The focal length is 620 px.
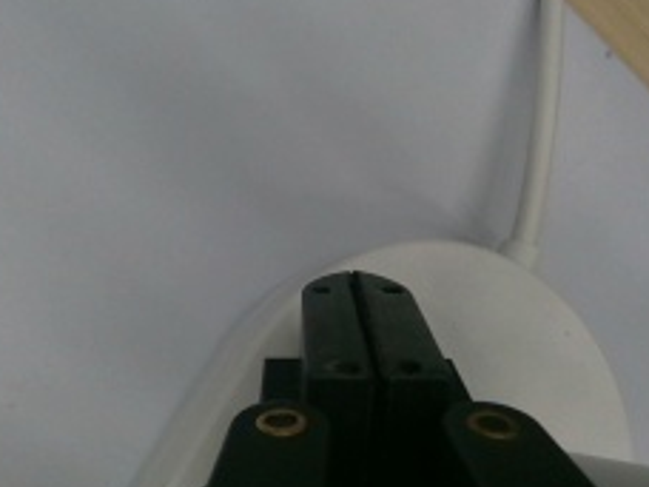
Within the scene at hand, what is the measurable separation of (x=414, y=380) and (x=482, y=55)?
13.8cm

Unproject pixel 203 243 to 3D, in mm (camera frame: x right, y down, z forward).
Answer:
(-28, 0, 144)

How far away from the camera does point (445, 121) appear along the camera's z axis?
17.7 cm

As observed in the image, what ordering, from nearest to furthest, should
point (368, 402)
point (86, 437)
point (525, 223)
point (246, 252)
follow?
point (368, 402) → point (86, 437) → point (246, 252) → point (525, 223)

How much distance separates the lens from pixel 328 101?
0.537 ft

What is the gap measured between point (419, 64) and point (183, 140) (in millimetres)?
72

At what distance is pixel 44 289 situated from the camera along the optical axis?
0.423 feet

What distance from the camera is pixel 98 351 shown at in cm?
13.1

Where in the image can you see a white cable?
[542,106]

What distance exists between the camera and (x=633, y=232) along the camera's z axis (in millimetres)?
197

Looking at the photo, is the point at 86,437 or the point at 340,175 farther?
the point at 340,175

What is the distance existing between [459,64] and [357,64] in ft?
0.11

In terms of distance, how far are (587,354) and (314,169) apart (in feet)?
0.26

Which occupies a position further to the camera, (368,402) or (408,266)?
(408,266)

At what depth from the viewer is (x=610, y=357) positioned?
0.19 meters

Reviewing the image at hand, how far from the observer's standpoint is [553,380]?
0.480 feet

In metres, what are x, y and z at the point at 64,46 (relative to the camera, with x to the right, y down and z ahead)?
(-0.059, -0.045, 0.140)

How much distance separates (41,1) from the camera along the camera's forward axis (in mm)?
140
